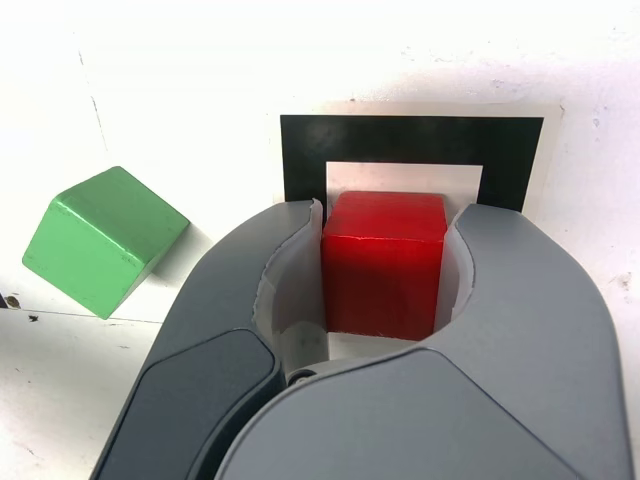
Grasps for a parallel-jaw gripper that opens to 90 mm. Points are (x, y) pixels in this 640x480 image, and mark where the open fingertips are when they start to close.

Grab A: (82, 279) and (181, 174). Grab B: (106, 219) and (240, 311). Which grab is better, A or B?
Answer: A

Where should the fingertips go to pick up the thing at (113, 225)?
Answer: [[64, 185], [182, 273]]

